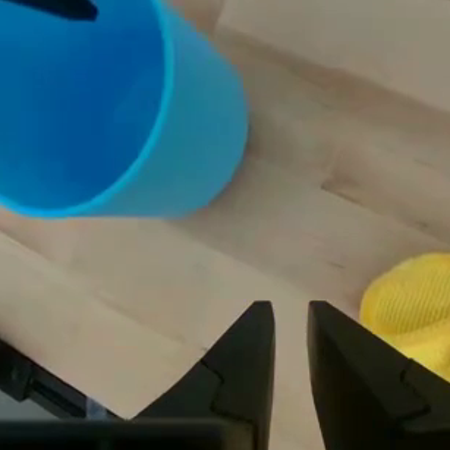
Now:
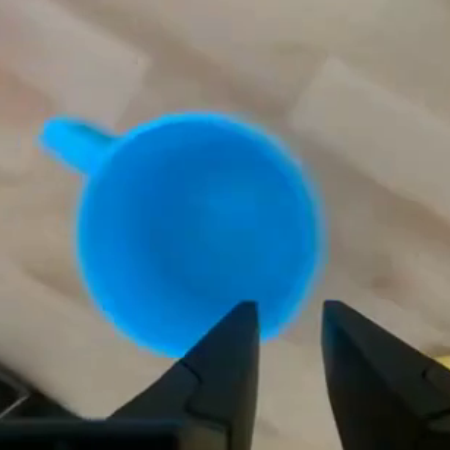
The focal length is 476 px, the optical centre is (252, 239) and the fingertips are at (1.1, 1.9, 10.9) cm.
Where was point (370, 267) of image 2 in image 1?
[322, 164]
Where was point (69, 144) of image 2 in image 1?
out of view
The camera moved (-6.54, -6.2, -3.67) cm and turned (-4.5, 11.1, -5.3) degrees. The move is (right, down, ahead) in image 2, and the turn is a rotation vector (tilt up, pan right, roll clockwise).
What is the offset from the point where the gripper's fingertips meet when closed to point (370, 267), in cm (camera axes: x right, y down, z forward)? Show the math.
In image 1: (322, 164)
Lens distortion: small
With the camera's turn undone = (322, 164) rotated by (4.5, -11.1, 5.3) degrees = (238, 129)
Parallax in y = 129 - 267 = -138 px
Pixels from centre = 129 - 239 = -110 px
Depth = (focal length · move down - pixels from centre · move ahead) / parallax = (476 · (-6.2) - (-110) · (-3.67)) / (-138) = (-2951.2 - 403.7) / (-138) = -3354.9 / (-138) = 24.3 cm
Right of the camera = (x - centre x) · depth / focal length = (370 - 252) · 24.3 / 476 = 6.0 cm
Down from the camera = (y - centre y) · depth / focal length = (267 - 239) · 24.3 / 476 = 1.4 cm
Offset = (right, down, depth) - fingertips = (6.0, 1.4, 24.3) - (1.1, 1.9, 10.9) = (4.9, -0.5, 13.4) cm
If I closed now, would that point be between the fingertips? no
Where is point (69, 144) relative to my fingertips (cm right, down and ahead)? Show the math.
In image 1: out of view, so can't triangulate
Depth ≈ 17.8 cm
Right of the camera = (x - centre x) · depth / focal length = (69 - 252) · 17.8 / 476 = -6.8 cm
Down from the camera = (y - centre y) · depth / focal length = (144 - 239) · 17.8 / 476 = -3.6 cm
Offset = (right, down, depth) - fingertips = (-6.8, -3.6, 17.8) - (1.1, 1.9, 10.9) = (-7.9, -5.5, 6.9) cm
If I closed now, would that point be between the fingertips? no
